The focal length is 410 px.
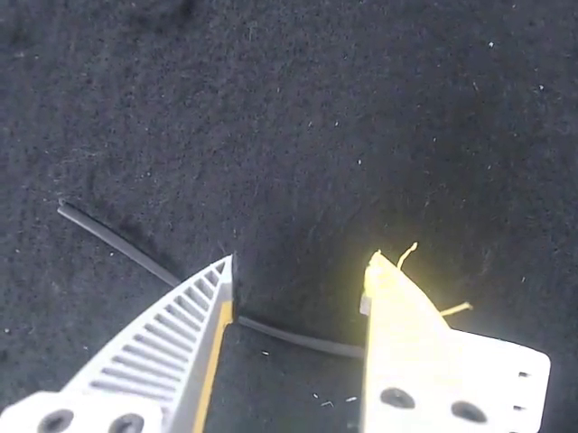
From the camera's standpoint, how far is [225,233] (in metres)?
0.155

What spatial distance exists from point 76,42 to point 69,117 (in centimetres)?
2.8

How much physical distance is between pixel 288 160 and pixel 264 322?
2.47 inches

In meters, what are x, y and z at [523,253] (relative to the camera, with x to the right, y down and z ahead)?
(0.101, 0.018, 0.171)

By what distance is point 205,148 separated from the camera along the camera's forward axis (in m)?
0.157

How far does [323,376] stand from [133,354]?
8.9 centimetres

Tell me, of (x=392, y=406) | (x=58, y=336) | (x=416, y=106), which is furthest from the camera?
(x=416, y=106)

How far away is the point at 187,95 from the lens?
157 mm

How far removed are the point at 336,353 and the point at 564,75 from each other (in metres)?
0.155

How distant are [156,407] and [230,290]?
4.6 cm

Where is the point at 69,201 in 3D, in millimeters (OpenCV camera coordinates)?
(-75, -3, 150)

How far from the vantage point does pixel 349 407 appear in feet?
0.515

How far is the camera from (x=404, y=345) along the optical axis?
0.088 m

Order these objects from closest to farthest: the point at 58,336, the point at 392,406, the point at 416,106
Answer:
the point at 392,406, the point at 58,336, the point at 416,106

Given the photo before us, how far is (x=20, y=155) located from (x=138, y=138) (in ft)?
0.137

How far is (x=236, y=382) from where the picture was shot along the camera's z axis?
15.2 centimetres

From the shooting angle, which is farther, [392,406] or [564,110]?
[564,110]

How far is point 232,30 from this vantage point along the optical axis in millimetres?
161

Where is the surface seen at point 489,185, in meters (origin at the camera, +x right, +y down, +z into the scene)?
(0.088, -0.010, 0.170)

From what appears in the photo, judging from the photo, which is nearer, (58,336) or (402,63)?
(58,336)

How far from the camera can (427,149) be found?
0.168m

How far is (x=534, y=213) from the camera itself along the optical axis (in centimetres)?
17.2

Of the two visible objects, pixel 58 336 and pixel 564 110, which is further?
pixel 564 110
